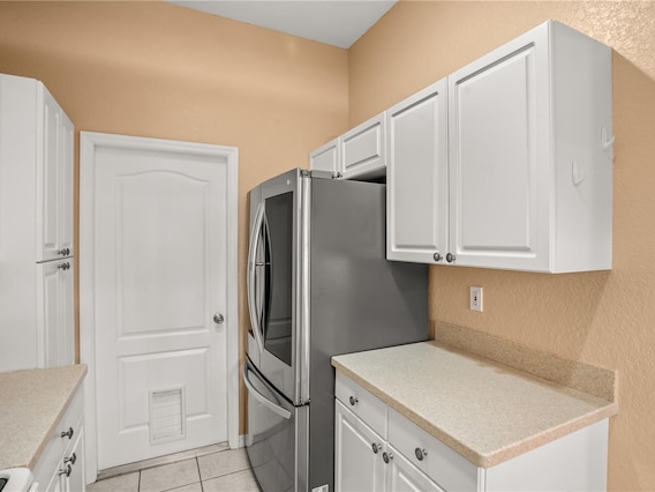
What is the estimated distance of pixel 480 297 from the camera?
1790 mm

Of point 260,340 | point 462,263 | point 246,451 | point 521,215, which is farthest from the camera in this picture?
point 246,451

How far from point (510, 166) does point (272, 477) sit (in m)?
1.85

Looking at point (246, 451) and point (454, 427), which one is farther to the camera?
point (246, 451)

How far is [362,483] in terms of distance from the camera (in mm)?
1525

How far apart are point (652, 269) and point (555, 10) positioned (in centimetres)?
106

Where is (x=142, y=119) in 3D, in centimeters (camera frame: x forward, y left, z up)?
(237, 119, 81)

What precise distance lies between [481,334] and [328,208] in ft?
3.15

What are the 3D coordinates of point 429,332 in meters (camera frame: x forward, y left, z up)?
(2.08, -0.58, -0.48)

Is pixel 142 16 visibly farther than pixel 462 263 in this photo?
Yes

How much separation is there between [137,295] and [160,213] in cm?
55

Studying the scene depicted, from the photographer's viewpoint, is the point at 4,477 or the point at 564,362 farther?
the point at 564,362

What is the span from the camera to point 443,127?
1530 millimetres

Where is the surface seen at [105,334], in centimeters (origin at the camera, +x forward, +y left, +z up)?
(234, 140, -56)

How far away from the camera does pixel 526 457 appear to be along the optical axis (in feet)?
3.54

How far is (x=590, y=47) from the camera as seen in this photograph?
1.24 metres

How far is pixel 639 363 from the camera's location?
122cm

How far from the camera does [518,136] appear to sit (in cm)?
124

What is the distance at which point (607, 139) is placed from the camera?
1.29 meters

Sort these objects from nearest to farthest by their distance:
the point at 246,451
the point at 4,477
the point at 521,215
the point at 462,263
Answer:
the point at 4,477 → the point at 521,215 → the point at 462,263 → the point at 246,451

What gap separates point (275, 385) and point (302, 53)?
2369 millimetres

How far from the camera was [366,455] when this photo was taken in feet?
4.96

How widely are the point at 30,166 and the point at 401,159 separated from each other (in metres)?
1.64
